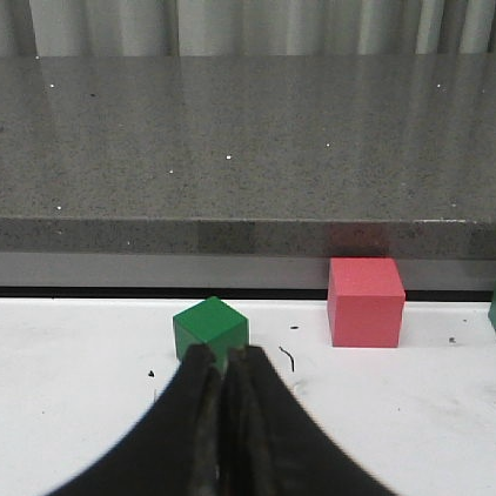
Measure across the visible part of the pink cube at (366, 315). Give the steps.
Physical span ≈ 8.1 cm
Endpoints: (366, 259), (366, 346)
Span in the image = 346 - 259 = 87 px
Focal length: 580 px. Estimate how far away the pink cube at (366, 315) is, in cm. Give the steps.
Depth = focal length · physical span / span in the image = 580 · 8.1 / 87 = 54.0 cm
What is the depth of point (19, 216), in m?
0.567
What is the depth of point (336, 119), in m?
0.778
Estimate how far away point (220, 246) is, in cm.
56.9
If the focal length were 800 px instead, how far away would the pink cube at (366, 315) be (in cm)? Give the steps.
Depth = focal length · physical span / span in the image = 800 · 8.1 / 87 = 74.5 cm
